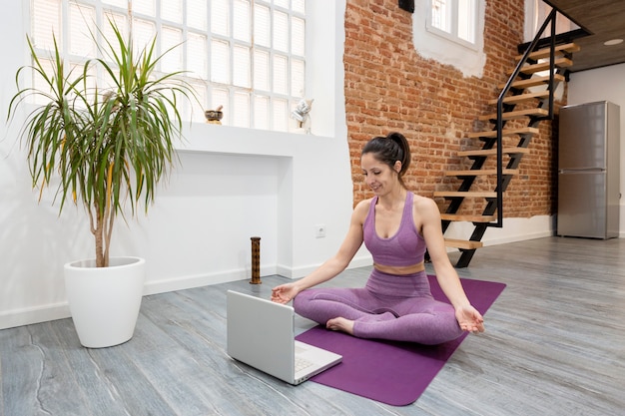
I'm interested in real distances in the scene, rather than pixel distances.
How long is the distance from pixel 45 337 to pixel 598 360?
2.55m

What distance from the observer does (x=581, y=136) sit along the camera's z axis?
6.30 m

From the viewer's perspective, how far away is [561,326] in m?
2.30

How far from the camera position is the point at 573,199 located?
638 cm

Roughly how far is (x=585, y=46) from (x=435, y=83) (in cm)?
250

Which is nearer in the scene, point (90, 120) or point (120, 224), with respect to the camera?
point (90, 120)

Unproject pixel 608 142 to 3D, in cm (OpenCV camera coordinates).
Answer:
(414, -92, 608)

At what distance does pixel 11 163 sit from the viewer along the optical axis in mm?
2322

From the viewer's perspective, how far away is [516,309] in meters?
2.63

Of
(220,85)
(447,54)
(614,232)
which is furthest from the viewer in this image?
(614,232)

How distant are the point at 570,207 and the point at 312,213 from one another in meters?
4.72

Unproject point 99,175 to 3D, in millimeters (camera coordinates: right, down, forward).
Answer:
(-959, -148, 1955)

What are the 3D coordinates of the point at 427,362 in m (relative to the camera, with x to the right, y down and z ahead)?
(0.48, 0.64, 1.79)

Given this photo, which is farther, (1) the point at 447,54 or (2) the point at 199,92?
(1) the point at 447,54

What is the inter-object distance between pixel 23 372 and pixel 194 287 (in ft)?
4.74

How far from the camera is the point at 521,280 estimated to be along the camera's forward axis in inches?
136

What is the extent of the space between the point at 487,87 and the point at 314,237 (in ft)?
10.9

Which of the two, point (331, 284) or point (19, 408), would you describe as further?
point (331, 284)

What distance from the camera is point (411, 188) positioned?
455 cm

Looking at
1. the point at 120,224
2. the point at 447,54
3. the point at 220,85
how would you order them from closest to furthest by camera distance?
the point at 120,224 → the point at 220,85 → the point at 447,54

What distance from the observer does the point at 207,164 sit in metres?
3.19

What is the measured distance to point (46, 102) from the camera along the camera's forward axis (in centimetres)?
256

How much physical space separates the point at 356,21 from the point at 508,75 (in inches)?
113
